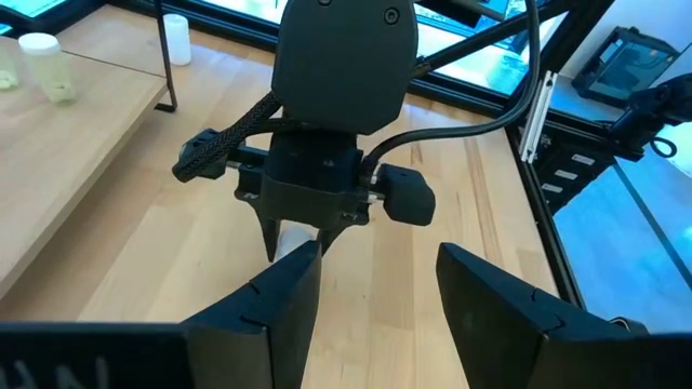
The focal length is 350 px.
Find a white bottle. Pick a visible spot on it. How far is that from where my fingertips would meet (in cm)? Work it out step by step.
Where the fingertips would meet: pixel (381, 259), depth ≈ 11.0 cm
White bottle: pixel (39, 44), depth ≈ 30.3 cm
Forward = object depth − fingertip depth = 30.3 − 11.0 = 19.3 cm
Right of the fingertips ≈ -28.1 cm
Down from the fingertips ≈ -15.3 cm
Distance = √(forward² + right² + down²) = √(19.3² + (-28.1)² + (-15.3)²) = 37.4 cm
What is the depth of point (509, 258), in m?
0.435
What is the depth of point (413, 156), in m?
0.517
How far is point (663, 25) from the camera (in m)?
2.767
